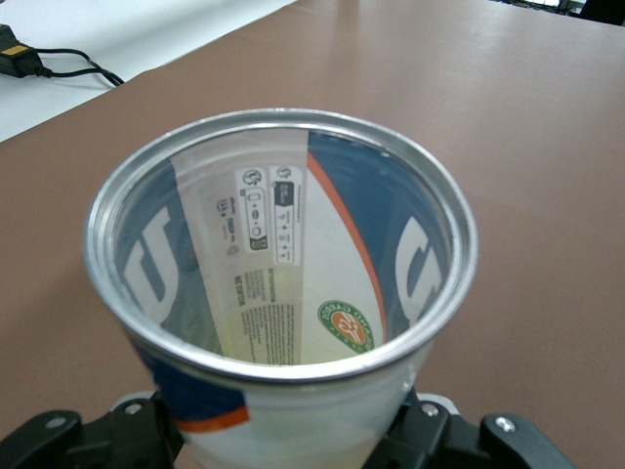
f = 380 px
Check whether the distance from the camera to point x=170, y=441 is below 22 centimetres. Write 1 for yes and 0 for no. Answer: 1
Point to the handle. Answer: I can't find the handle in this picture.
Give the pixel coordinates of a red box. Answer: I don't see any red box in this image.
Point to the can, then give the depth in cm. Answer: x=284, y=265, 17.6 centimetres
